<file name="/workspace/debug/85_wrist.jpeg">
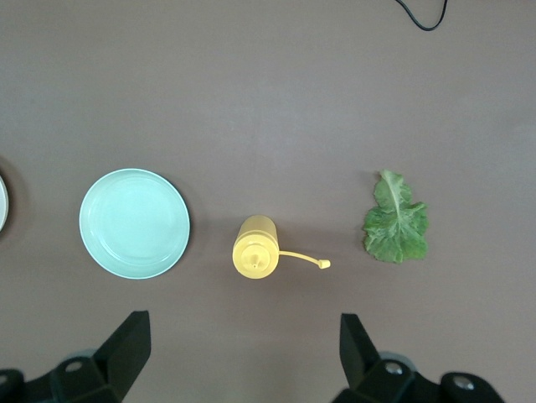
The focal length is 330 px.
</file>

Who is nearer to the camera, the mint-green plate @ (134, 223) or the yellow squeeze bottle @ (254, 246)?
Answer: the yellow squeeze bottle
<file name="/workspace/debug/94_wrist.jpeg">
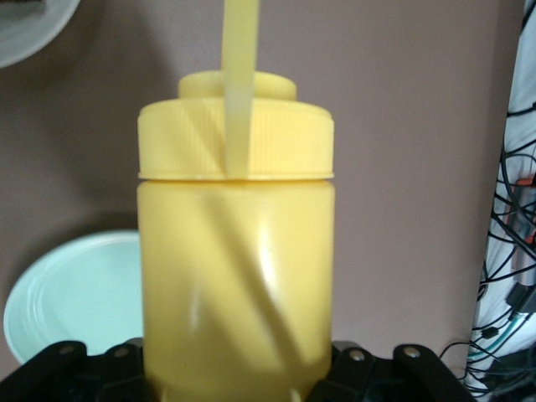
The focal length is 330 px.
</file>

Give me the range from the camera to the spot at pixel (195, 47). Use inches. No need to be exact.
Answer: around 10 inches
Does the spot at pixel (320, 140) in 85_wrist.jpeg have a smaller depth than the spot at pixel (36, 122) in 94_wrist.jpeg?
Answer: no
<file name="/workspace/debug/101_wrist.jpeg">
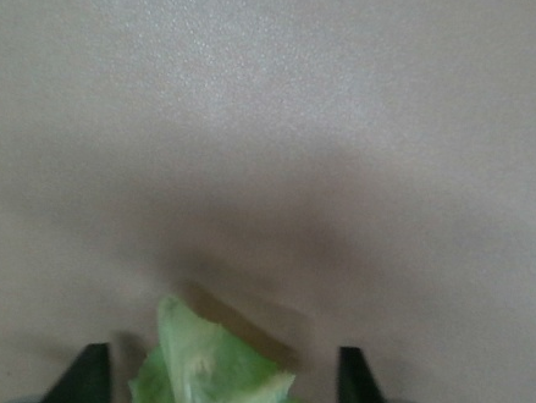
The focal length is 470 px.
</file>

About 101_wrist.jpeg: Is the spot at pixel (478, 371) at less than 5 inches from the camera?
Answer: no
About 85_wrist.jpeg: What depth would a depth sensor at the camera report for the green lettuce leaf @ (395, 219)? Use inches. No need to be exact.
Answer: around 22 inches
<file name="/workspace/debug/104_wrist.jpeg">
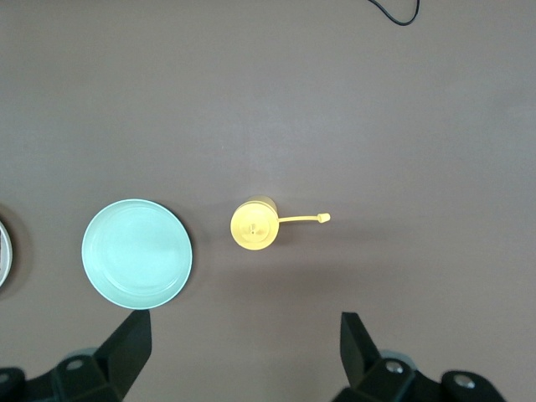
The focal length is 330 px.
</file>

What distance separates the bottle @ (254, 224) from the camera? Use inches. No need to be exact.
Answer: around 16 inches
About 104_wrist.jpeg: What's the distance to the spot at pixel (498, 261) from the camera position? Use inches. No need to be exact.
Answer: around 22 inches
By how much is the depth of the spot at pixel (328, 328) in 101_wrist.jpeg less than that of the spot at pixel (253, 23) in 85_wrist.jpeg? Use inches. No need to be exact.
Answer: 15 inches
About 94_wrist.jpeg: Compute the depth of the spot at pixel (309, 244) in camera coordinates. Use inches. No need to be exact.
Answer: around 3 inches
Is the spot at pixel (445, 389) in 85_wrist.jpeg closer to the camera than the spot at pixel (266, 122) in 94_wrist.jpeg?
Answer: no
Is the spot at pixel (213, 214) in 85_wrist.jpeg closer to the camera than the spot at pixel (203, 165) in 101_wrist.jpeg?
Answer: no
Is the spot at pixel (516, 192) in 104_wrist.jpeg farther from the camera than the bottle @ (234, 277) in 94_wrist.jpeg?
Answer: yes
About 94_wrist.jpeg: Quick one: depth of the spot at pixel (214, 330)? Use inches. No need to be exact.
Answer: around 3 inches
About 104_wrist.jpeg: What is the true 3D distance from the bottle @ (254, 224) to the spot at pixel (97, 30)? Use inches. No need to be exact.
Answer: around 18 inches
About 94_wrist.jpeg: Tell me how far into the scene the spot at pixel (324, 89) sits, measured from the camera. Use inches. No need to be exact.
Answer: around 12 inches
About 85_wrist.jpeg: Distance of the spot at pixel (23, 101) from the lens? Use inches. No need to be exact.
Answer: around 23 inches
